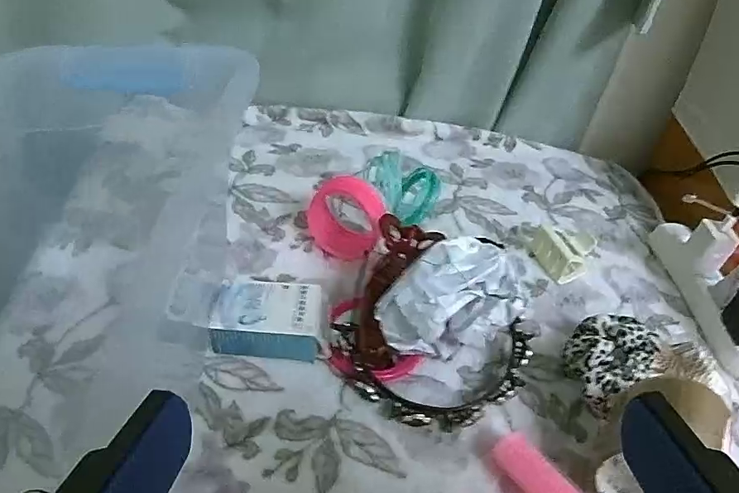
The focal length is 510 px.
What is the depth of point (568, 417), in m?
0.322
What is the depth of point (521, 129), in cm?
59.6
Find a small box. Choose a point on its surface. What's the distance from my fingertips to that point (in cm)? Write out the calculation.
Where the fingertips would meet: pixel (402, 381), depth: about 13.1 cm
Small box: pixel (275, 321), depth: about 30.9 cm
Forward = object depth - fingertip depth = 30.9 - 13.1 = 17.8 cm
Right of the fingertips: about -8.0 cm
Down from the fingertips: about 1.0 cm
Distance = sqrt(forward^2 + right^2 + down^2) = sqrt(17.8^2 + (-8.0)^2 + 1.0^2) = 19.5 cm
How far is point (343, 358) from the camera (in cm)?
32.6
